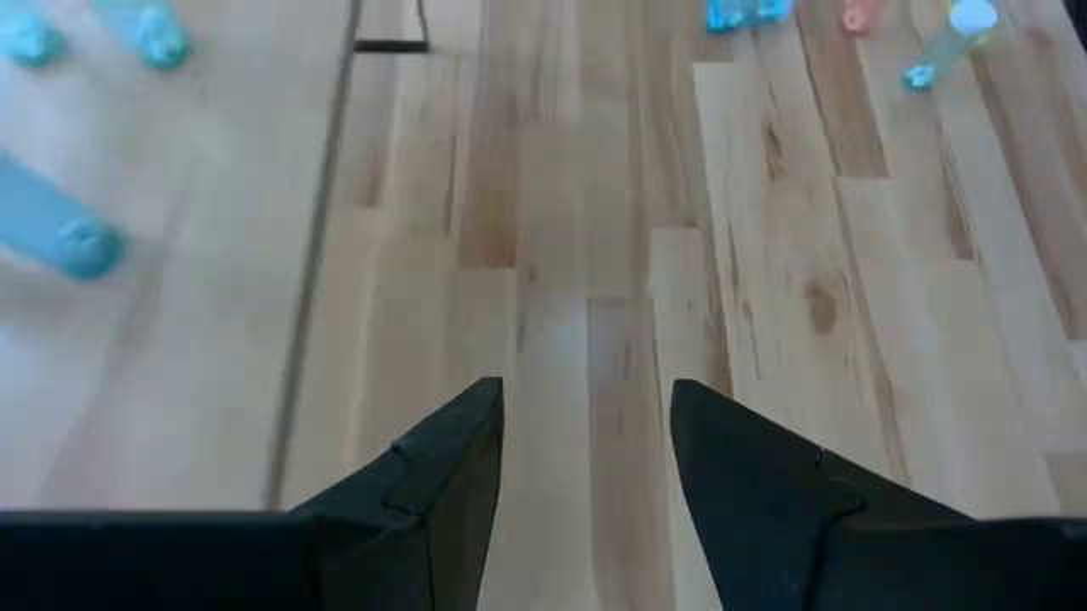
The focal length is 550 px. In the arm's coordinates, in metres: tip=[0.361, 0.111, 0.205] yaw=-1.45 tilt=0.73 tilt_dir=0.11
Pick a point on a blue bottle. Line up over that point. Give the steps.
Blue bottle: at (51, 229)
Going straight down, the gripper lands at: (564, 487)
Gap right in the image ≈ -0.165 m
Gap up in the image ≈ 0.064 m
Image right, in the arm's axes = (cos(yaw), sin(yaw)) = (cos(-1.45), sin(-1.45)) = (0.121, -0.993)
Image up, in the arm's axes = (-sin(yaw), cos(yaw)) = (0.993, 0.121)
Move = gap right * image right + gap up * image up = -0.165 * (0.121, -0.993) + 0.064 * (0.993, 0.121) = (0.044, 0.172) m
Goal = tip + move = (0.361, 0.111) + (0.044, 0.172) = (0.405, 0.283) m
Length of the move = sqrt(0.044^2 + 0.172^2) = 0.178 m
Lined up to begin with (within 0.02 m)? 0.178 >= 0.02, so no
